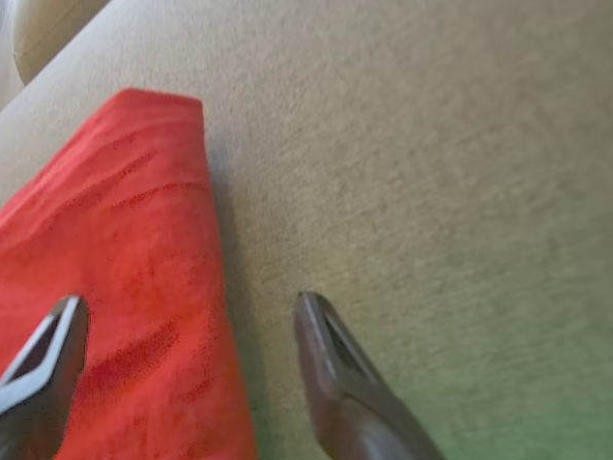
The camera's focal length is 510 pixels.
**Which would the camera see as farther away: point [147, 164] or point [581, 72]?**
point [147, 164]

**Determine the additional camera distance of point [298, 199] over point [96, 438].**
37 mm

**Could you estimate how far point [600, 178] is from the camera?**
112 mm

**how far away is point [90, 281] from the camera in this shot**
131 mm

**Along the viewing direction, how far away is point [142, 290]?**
125 mm

